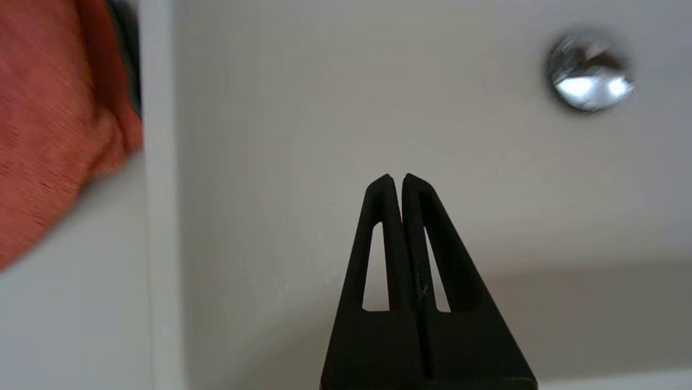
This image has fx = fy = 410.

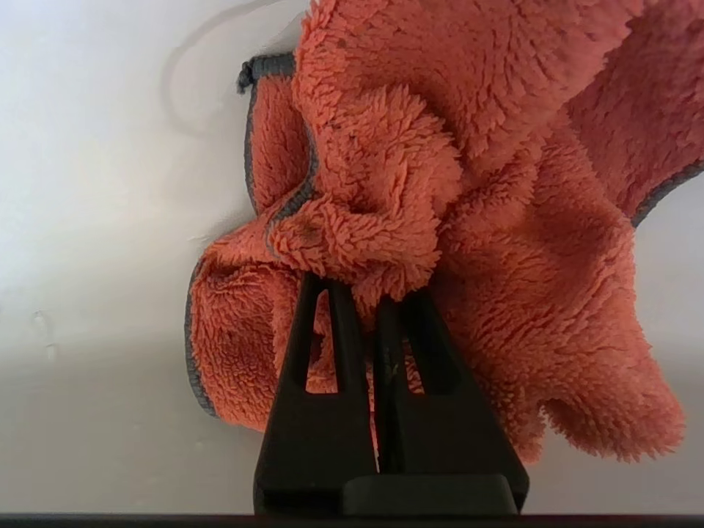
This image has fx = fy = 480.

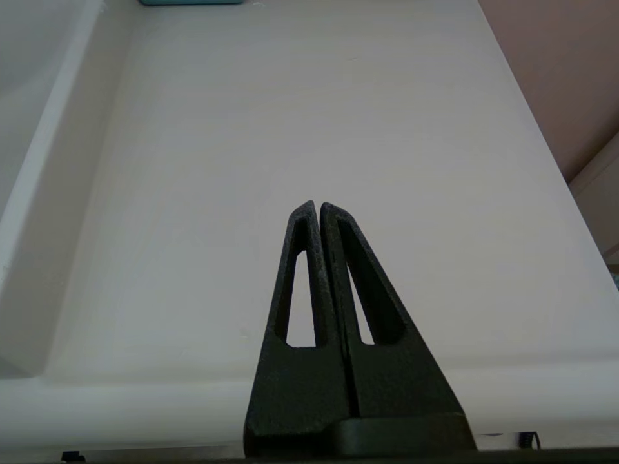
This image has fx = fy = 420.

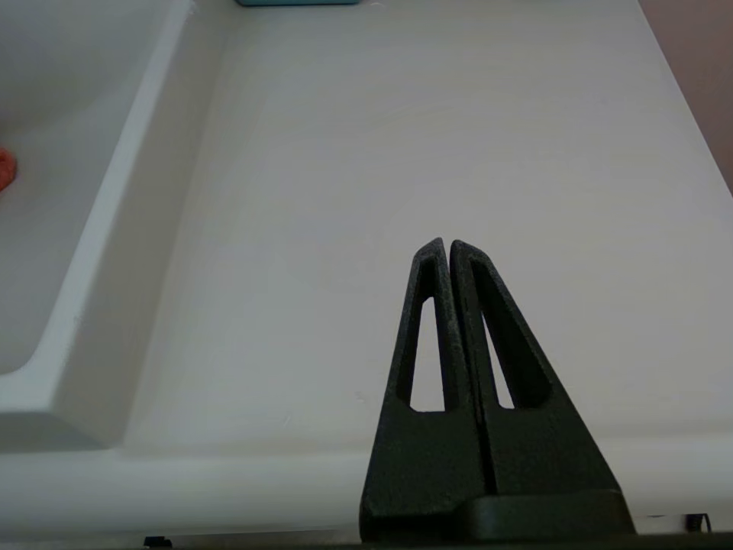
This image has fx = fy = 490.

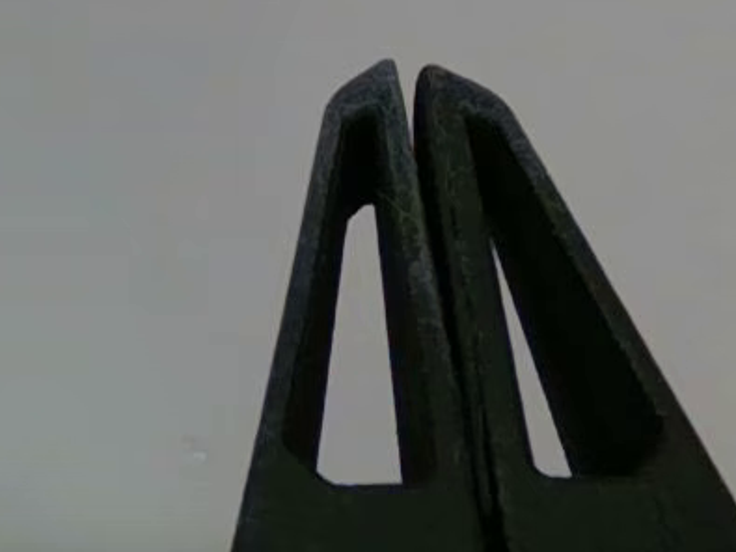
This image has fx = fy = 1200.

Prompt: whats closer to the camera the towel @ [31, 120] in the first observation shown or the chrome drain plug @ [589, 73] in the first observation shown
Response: towel

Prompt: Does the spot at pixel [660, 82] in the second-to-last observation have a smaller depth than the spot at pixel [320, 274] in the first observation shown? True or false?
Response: false

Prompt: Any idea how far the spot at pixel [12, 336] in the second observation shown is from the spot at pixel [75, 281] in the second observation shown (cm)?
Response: 3.2

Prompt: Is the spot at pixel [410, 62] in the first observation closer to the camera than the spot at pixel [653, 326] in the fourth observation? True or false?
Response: false

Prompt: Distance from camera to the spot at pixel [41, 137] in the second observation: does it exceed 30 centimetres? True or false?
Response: false

